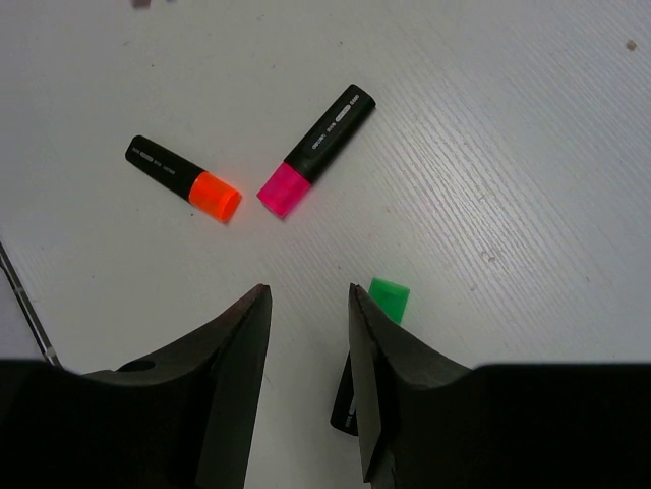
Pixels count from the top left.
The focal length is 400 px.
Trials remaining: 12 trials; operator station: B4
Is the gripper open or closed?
The gripper is open, with a visible gap between its two fingers.
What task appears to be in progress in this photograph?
The gripper appears to be positioned to pick up one of the markers lying on the surface.
For the green marker at <389, 302>, what's the left/right correction for the gripper? (Unit: inches) Format: JSON Count right as positive.
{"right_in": 1.9}
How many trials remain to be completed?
There are 12 trials remaining.
Quick check: fingertips to the green marker at <389, 302>, along the approach axis, how far? (Unit: inches) Format: JSON
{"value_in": 2.3}
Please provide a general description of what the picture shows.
The picture shows two dark gripper fingers over a pale surface on which lie three black-bodied markers with orange, pink and green ends, the green one partly hidden by the right finger.
